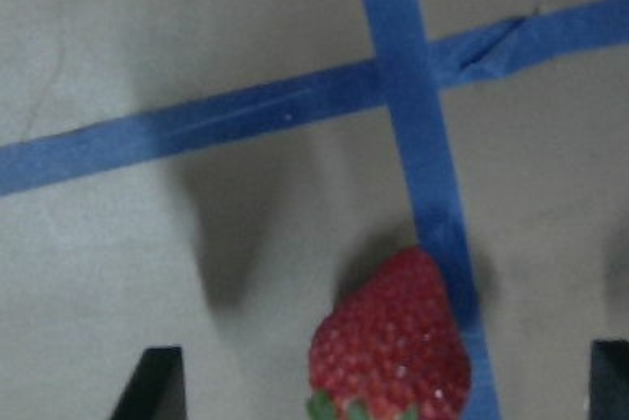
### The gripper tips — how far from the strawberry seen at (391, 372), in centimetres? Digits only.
2.7

